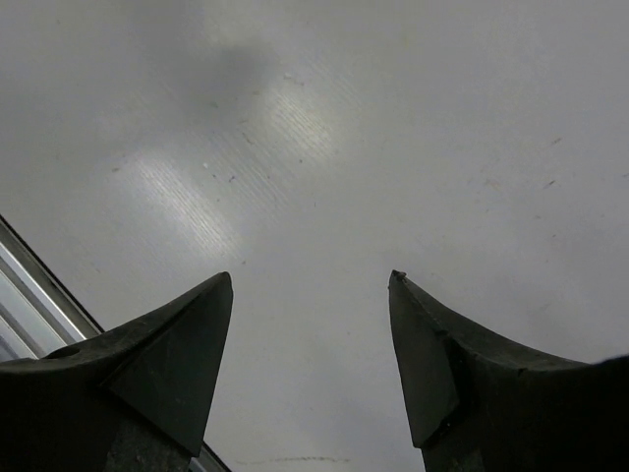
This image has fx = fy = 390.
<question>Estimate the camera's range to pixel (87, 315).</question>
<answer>approx. 354 mm</answer>
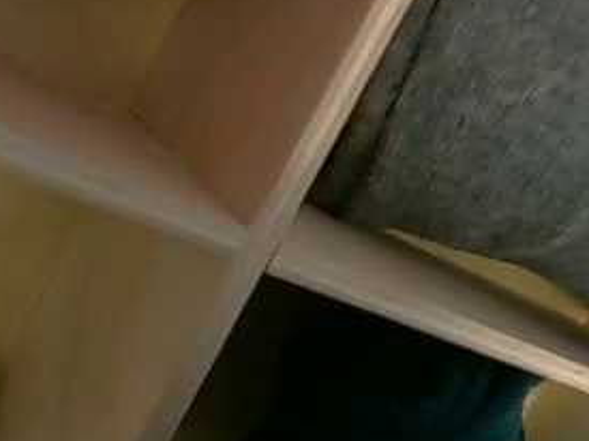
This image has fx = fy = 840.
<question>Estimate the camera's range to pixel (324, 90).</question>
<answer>approx. 86 mm</answer>
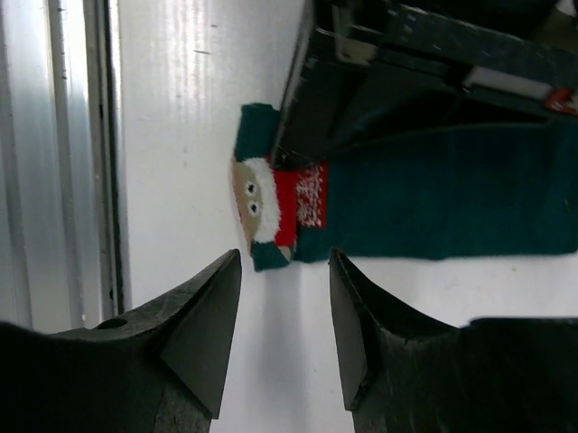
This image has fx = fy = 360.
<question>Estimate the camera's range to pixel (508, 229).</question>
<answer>approx. 215 mm</answer>
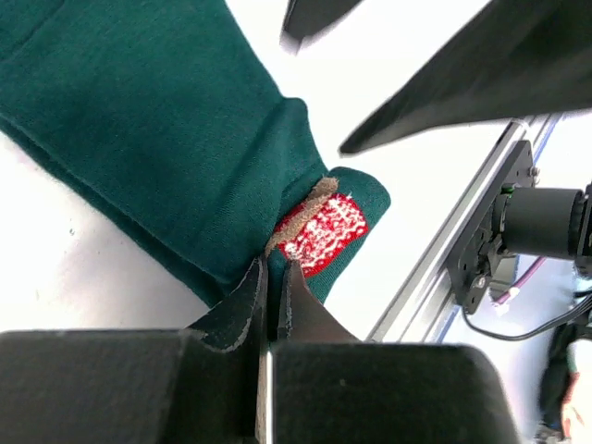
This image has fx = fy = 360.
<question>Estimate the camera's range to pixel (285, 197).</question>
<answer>approx. 157 mm</answer>
